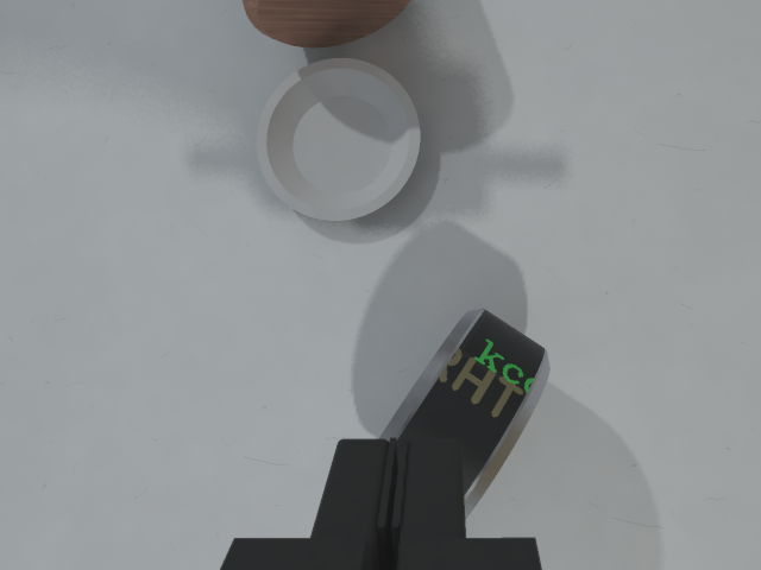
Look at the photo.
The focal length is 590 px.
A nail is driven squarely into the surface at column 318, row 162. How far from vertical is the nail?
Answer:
0 degrees
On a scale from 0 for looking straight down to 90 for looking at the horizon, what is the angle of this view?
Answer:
11 degrees
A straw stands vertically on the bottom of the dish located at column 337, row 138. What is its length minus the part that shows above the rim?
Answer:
0.8 cm
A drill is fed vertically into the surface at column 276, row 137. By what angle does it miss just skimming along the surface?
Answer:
47 degrees
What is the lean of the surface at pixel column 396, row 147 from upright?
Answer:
50 degrees
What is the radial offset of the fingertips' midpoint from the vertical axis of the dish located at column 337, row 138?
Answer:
12.3 cm
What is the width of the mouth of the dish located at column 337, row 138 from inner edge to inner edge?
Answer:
6.3 cm
